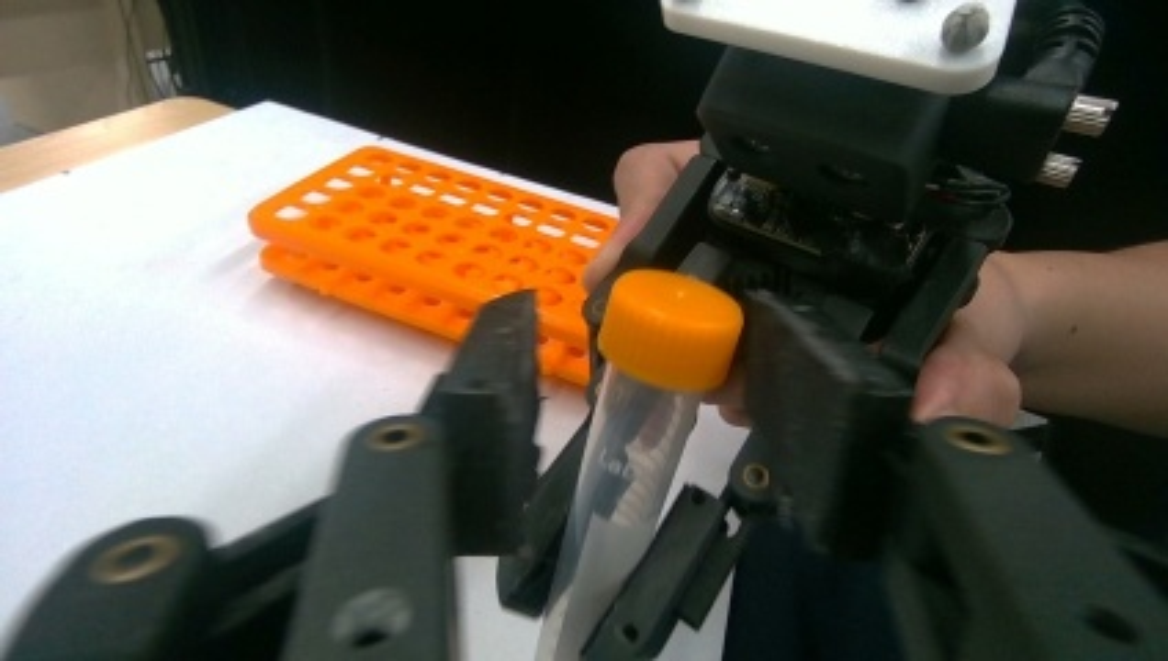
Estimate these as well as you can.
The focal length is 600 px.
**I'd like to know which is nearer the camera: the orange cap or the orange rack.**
the orange cap

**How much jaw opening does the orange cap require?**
0.8 inches

